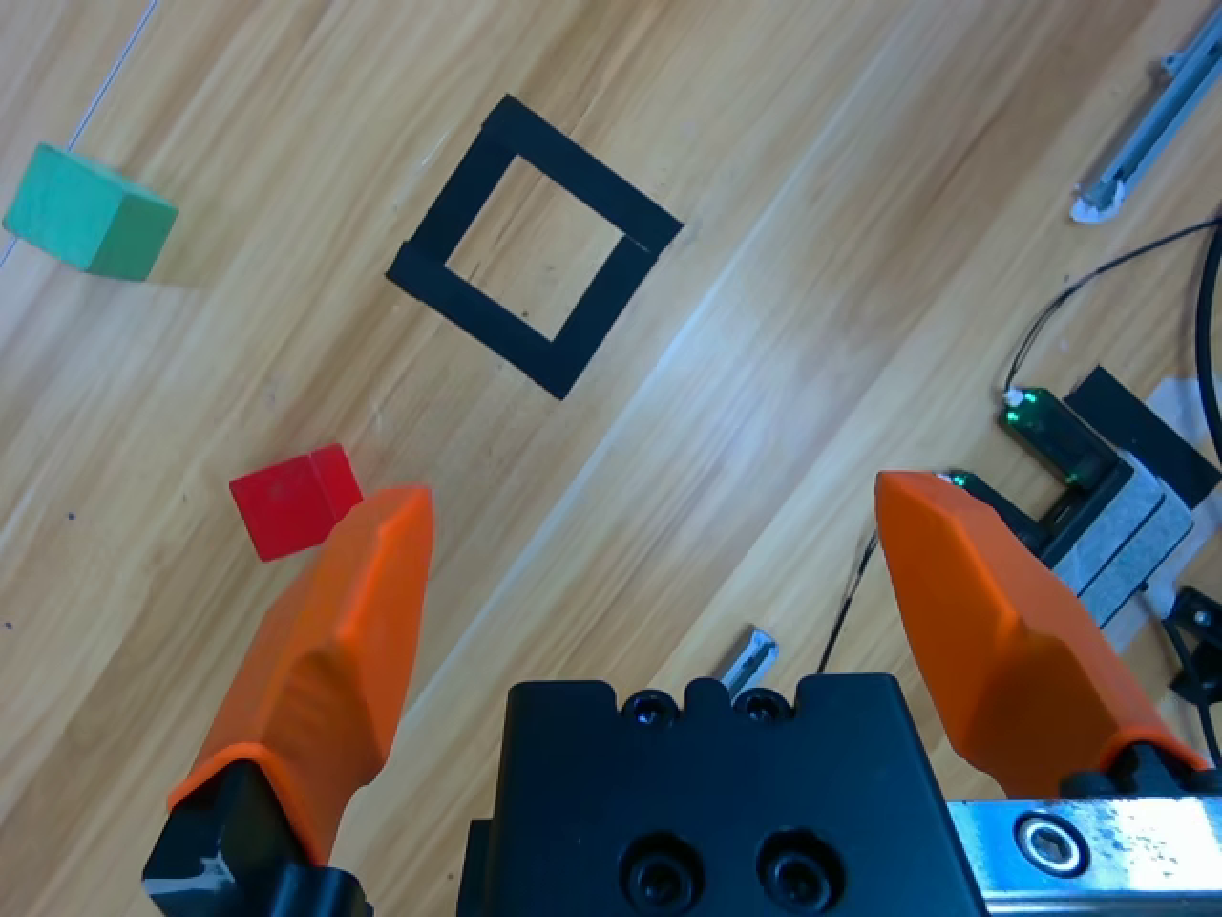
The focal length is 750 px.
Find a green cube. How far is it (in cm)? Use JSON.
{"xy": [86, 214], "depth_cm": 31.4}
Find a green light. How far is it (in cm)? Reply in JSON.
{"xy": [1070, 449], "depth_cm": 35.7}
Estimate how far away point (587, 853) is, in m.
0.064
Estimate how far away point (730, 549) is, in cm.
37.7
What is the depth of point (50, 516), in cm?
37.2
